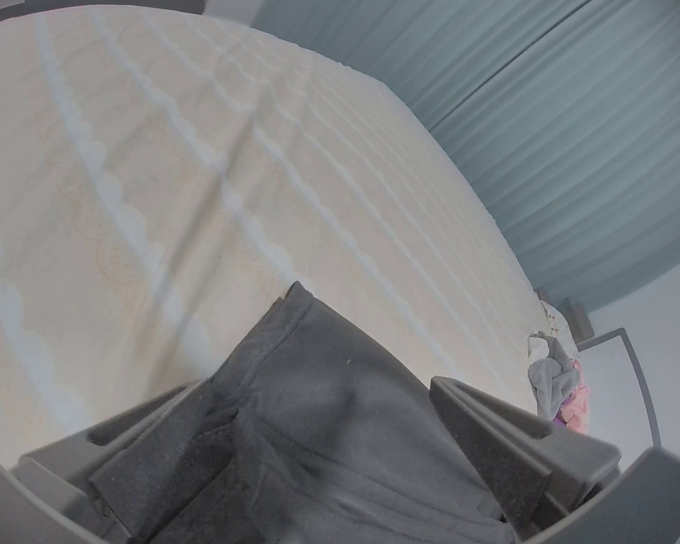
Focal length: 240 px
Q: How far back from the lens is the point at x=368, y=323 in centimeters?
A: Approx. 19.0cm.
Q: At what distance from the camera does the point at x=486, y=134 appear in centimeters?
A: Approx. 116.2cm.
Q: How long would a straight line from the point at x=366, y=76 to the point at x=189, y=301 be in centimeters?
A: Approx. 113.5cm.
